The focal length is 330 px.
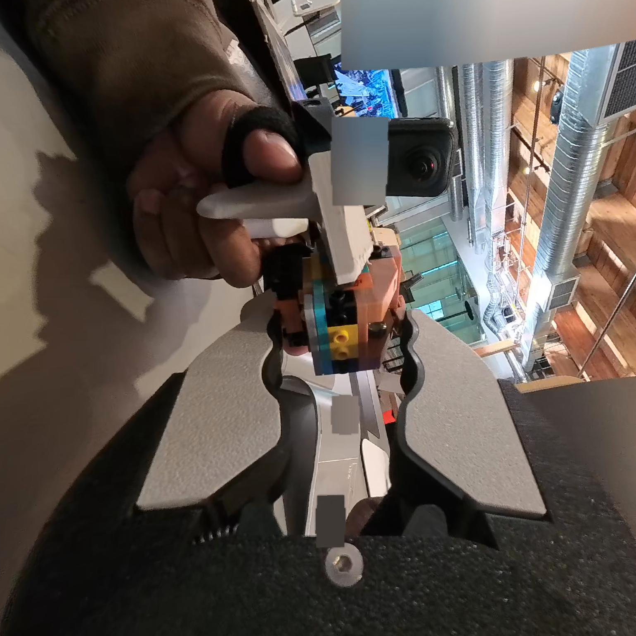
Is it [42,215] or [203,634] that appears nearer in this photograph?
[203,634]

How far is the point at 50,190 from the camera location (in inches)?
6.63

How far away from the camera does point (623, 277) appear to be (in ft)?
12.062

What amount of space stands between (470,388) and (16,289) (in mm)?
167

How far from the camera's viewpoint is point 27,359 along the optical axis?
0.132 meters

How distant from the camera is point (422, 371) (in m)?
0.092

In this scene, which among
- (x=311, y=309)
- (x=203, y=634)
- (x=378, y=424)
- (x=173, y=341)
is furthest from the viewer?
(x=378, y=424)

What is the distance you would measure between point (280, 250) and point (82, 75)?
12.7cm

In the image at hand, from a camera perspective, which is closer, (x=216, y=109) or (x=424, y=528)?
(x=424, y=528)

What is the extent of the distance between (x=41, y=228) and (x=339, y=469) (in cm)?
26.6

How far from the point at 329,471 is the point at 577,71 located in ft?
11.012

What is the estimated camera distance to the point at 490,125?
4.652 meters

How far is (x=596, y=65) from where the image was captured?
2137 mm

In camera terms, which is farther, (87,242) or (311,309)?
(87,242)

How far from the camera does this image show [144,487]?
65 millimetres

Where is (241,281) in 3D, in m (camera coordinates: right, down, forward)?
(-0.039, -0.018, 0.180)

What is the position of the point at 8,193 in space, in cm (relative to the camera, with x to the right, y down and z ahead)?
(-12.6, -5.0, 15.0)

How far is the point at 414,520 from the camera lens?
57 millimetres

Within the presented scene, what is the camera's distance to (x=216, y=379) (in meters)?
0.091

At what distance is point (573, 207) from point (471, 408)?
4048 millimetres

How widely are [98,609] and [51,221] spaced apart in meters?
0.167

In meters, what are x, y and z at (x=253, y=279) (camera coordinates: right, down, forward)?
(-0.033, -0.019, 0.182)

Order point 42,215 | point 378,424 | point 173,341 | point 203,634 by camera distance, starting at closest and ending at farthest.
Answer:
point 203,634, point 42,215, point 173,341, point 378,424
